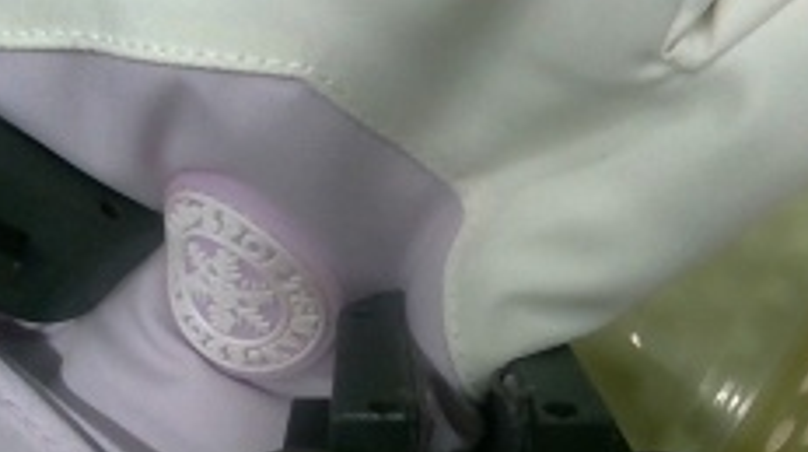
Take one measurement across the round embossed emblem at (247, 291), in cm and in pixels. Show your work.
Real size ~ 2.7 cm
Edge pixels: (164, 208), (318, 362)
Apparent size = sqrt((318 - 164)**2 + (362 - 208)**2) = 218 px
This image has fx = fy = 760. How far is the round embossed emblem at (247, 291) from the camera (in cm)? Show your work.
Distance from the camera = focal length * real size / apparent size = 760 * 2.7 / 218 = 9.4 cm
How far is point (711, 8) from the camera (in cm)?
6.9
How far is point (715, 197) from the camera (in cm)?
7.9
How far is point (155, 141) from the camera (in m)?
0.09
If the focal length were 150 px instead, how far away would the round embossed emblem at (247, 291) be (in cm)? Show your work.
Distance from the camera = focal length * real size / apparent size = 150 * 2.7 / 218 = 1.9 cm
